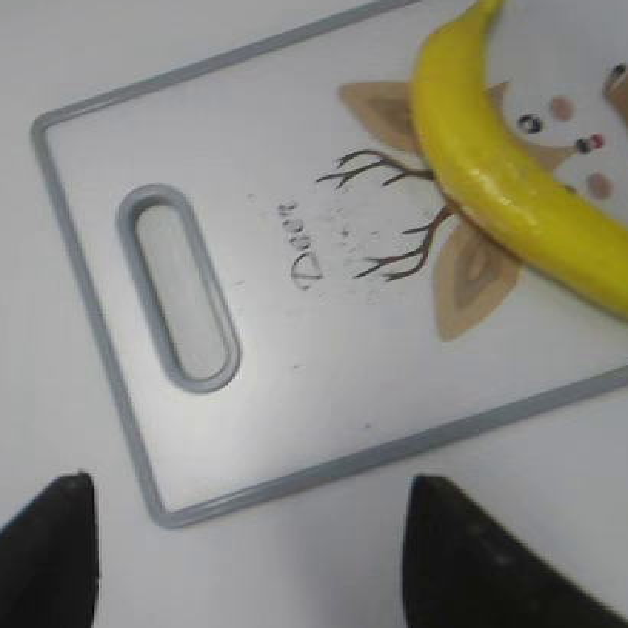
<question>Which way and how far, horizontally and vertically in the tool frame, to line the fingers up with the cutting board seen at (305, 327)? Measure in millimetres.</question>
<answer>right: 30; down: 56</answer>
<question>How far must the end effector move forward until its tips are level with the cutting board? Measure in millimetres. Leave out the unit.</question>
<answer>248</answer>
